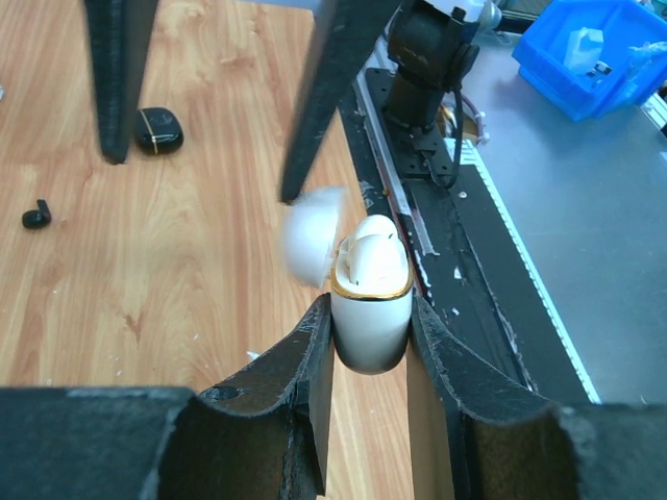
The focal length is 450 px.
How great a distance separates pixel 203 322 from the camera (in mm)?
354

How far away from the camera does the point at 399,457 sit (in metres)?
0.317

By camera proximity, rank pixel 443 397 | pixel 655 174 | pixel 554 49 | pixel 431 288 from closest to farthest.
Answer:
pixel 443 397, pixel 431 288, pixel 655 174, pixel 554 49

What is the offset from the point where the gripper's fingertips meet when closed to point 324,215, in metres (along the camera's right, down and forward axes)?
(-0.015, -0.028, -0.025)

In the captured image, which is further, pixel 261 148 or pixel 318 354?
pixel 261 148

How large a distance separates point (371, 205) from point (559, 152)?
299 millimetres

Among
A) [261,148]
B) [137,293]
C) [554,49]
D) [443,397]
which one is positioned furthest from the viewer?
[554,49]

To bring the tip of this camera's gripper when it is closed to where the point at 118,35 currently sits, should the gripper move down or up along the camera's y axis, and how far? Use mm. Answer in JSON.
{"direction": "up", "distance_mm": 72}

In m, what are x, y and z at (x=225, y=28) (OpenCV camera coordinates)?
(-0.139, -0.290, 0.605)

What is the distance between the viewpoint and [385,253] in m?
0.116

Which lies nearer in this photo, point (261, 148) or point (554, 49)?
point (261, 148)

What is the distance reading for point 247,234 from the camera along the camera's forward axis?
1.347 feet

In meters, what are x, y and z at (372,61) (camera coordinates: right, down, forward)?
(0.056, -0.263, 0.630)

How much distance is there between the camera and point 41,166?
0.414 meters

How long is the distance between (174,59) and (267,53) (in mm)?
115

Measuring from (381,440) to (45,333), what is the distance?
0.809 ft

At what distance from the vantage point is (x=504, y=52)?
0.730 metres

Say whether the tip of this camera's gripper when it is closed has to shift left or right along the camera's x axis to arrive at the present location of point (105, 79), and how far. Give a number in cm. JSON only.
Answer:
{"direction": "left", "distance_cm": 7.2}

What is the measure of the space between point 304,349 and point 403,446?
0.851 feet

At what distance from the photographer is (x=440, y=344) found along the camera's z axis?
10.3cm

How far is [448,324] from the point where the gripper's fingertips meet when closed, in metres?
0.263

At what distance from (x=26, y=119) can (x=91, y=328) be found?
0.776 feet

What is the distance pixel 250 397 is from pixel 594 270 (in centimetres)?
48.9

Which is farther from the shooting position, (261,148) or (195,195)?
(261,148)

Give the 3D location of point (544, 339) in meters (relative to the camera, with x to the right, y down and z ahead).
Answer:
(0.194, 0.082, 0.396)

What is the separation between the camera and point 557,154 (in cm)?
58.2

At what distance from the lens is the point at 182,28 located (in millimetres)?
586
